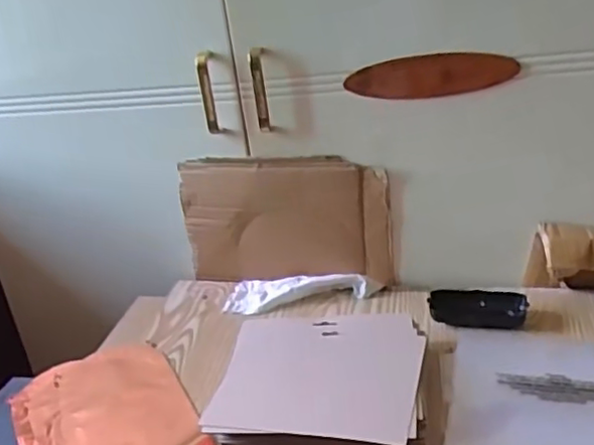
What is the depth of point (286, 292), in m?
0.81
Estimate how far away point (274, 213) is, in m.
0.82
